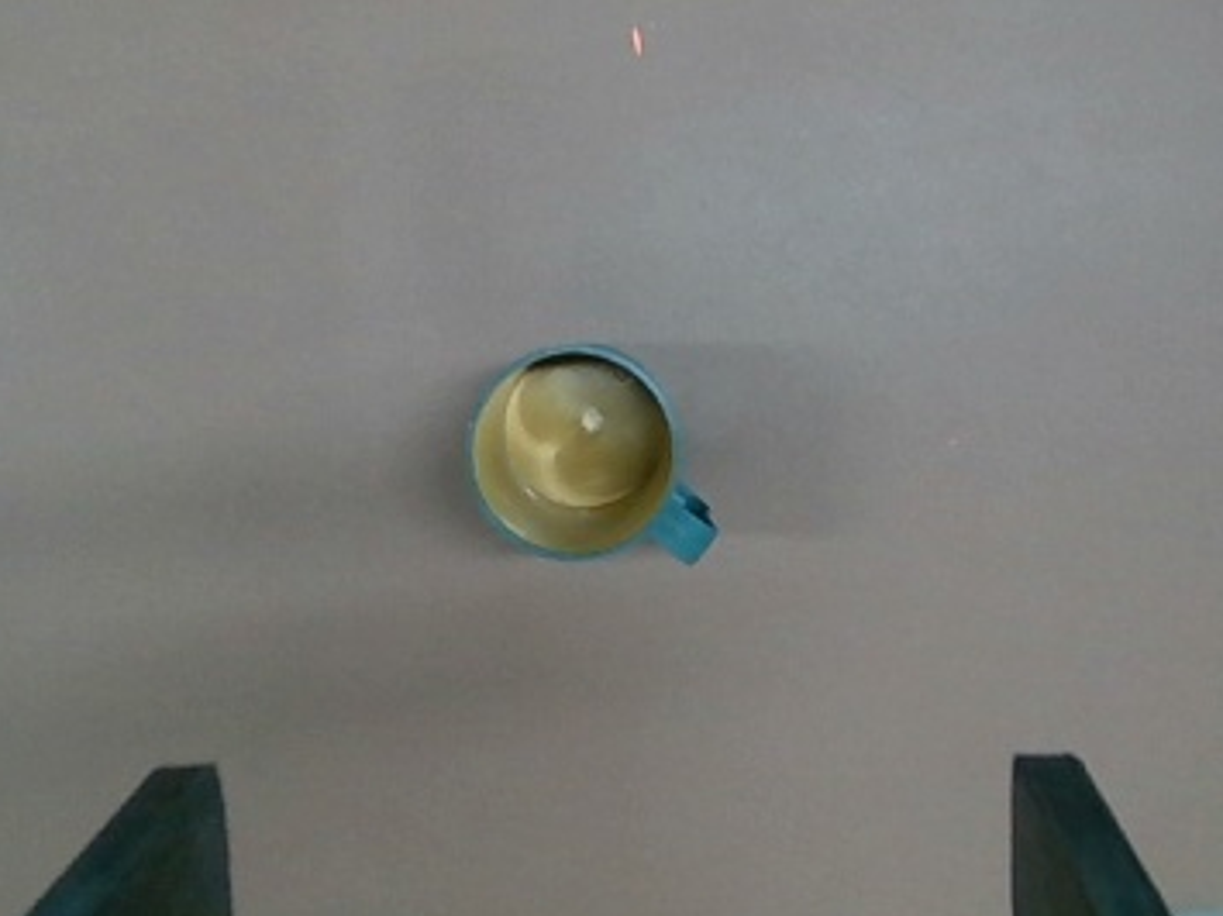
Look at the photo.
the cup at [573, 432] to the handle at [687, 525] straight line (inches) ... 3.7
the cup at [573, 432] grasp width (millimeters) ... 89
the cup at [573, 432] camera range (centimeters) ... 59.9
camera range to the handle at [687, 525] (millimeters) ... 527
